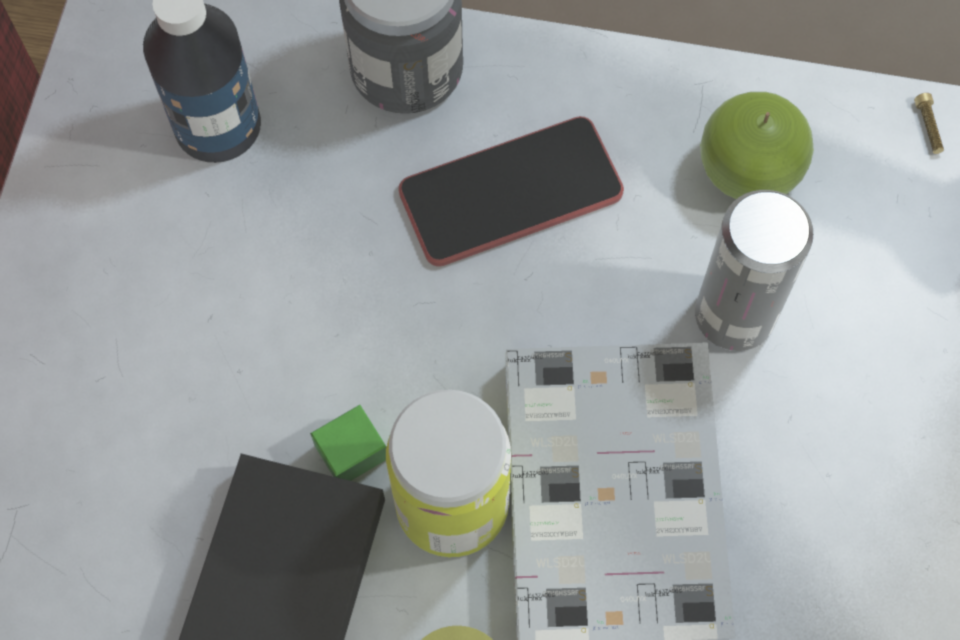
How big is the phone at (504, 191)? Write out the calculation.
Actual span ≈ 14.2 cm
Edge pixels: (412, 225), (608, 154)
Span in pixels = √((608 − 412)² + (225 − 154)²) = 208 px
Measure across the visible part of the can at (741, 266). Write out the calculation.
Actual span ≈ 5.0 cm
Edge pixels: (711, 257), (793, 284)
Span in pixels = √((793 − 711)² + (284 − 257)²) = 86 px
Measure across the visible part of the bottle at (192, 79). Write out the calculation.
Actual span ≈ 5.8 cm
Edge pixels: (157, 90), (246, 64)
Span in pixels = √((246 − 157)² + (90 − 64)²) = 93 px
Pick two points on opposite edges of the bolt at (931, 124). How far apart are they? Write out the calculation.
Actual span ≈ 4.4 cm
Edge pixels: (921, 93), (941, 152)
Span in pixels = √((941 − 921)² + (152 − 93)²) = 62 px
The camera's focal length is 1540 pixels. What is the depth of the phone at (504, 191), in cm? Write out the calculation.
Depth = focal length × actual span ÷ span in pixels = 1540 × 14.2 ÷ 208 = 105.1 cm
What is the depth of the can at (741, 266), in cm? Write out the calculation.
Depth = focal length × actual span ÷ span in pixels = 1540 × 5.0 ÷ 86 = 89.5 cm
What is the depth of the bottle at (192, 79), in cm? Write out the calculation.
Depth = focal length × actual span ÷ span in pixels = 1540 × 5.8 ÷ 93 = 96.0 cm
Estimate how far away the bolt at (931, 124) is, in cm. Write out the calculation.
Depth = focal length × actual span ÷ span in pixels = 1540 × 4.4 ÷ 62 = 109.3 cm
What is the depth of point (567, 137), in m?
1.054
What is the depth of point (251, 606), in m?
0.915
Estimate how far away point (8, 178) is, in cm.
105.3
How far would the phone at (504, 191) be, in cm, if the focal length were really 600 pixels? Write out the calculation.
Depth = focal length × actual span ÷ span in pixels = 600 × 14.2 ÷ 208 = 41.0 cm
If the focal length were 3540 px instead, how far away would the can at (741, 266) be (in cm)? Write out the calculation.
Depth = focal length × actual span ÷ span in pixels = 3540 × 5.0 ÷ 86 = 205.8 cm
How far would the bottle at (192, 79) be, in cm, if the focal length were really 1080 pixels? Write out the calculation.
Depth = focal length × actual span ÷ span in pixels = 1080 × 5.8 ÷ 93 = 67.4 cm
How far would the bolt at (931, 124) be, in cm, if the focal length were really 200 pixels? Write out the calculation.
Depth = focal length × actual span ÷ span in pixels = 200 × 4.4 ÷ 62 = 14.2 cm
